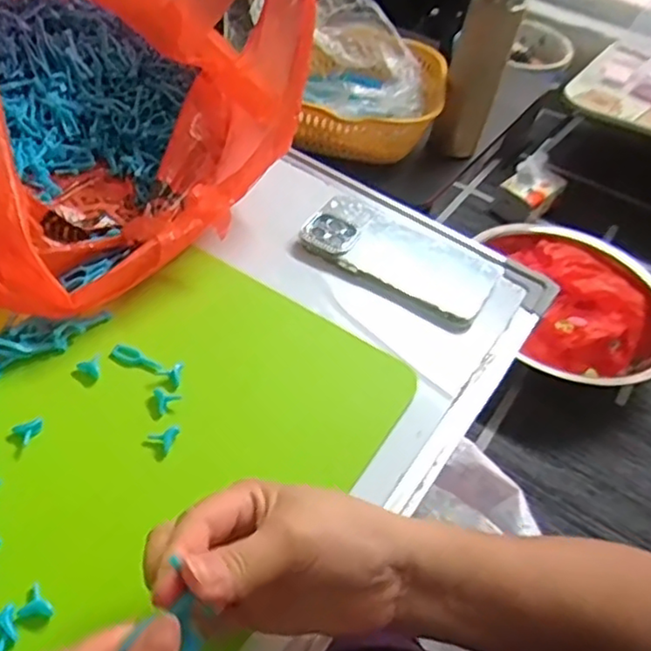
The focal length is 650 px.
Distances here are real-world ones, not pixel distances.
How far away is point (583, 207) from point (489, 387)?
1175 mm

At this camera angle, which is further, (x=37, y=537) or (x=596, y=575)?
(x=596, y=575)

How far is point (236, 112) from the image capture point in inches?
23.25

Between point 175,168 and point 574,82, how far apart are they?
1.09m

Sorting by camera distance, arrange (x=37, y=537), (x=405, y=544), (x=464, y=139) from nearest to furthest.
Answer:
(x=405, y=544) → (x=37, y=537) → (x=464, y=139)

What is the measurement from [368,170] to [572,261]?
47.7cm

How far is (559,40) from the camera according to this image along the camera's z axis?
1411 millimetres

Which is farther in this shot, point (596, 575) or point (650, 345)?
point (650, 345)

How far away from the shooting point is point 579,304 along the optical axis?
108.2cm

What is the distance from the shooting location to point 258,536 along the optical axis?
0.28 metres

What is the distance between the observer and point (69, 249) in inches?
18.38

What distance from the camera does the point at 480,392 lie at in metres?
0.47

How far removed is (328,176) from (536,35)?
3.335 ft

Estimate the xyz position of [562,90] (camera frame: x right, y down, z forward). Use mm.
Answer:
(485, -488, 1392)

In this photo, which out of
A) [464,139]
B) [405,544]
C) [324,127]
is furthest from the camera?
[464,139]

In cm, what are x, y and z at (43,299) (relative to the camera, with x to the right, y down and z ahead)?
(-19.2, -1.8, 42.2)

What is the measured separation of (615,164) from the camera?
5.020ft

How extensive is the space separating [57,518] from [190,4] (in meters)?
0.46

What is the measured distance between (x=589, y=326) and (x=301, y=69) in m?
0.72

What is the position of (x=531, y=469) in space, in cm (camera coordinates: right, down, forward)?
(30.2, 21.3, 100.5)

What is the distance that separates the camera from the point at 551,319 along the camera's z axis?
42.42 inches

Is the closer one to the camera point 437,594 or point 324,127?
point 437,594

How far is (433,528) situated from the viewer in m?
0.34
